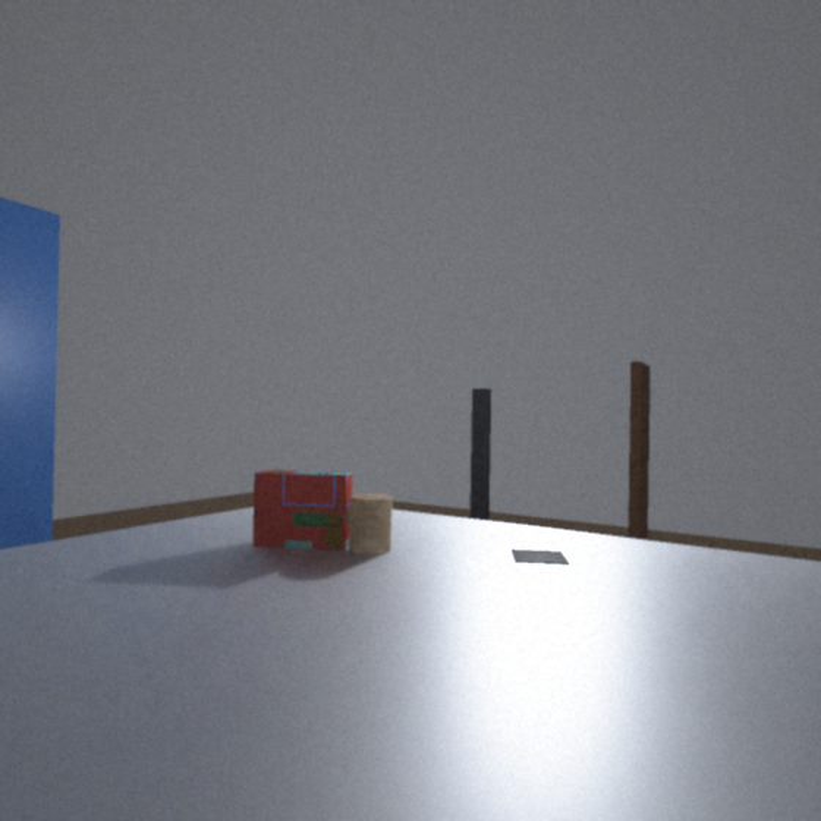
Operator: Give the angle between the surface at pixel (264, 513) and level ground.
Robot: 90°
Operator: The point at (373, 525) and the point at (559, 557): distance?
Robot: 22 centimetres
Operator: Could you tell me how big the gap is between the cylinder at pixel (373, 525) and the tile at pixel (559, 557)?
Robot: 15 centimetres
